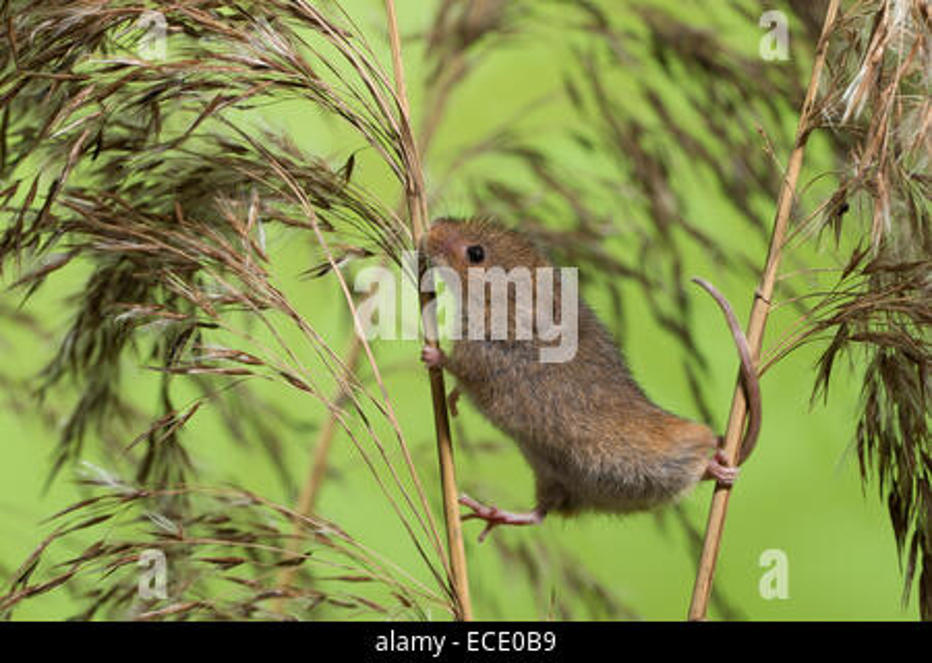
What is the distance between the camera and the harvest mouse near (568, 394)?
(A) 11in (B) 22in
A
